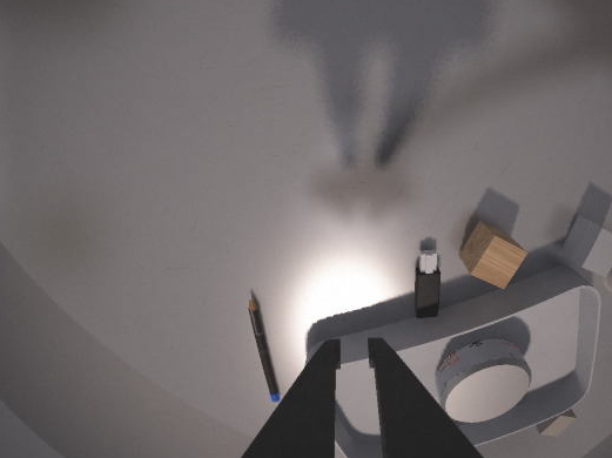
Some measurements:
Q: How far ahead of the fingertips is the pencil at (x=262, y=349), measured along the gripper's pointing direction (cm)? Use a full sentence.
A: Measured along the approach axis, the fingertips are short of the pencil at (x=262, y=349) by 9.0 cm.
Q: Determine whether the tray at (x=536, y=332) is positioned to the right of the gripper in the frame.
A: Yes
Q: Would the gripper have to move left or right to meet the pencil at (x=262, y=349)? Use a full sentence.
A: To reach the pencil at (x=262, y=349), the hand has to go left.
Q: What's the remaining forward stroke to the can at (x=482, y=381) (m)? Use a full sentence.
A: The along-axis distance from the fingertips to the can at (x=482, y=381) works out to 0.052 m.
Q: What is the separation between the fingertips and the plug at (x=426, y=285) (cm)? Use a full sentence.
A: The Euclidean distance from the gripper fingertips to the plug at (x=426, y=285) is 9.5 cm.
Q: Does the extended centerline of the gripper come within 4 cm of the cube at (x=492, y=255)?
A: No
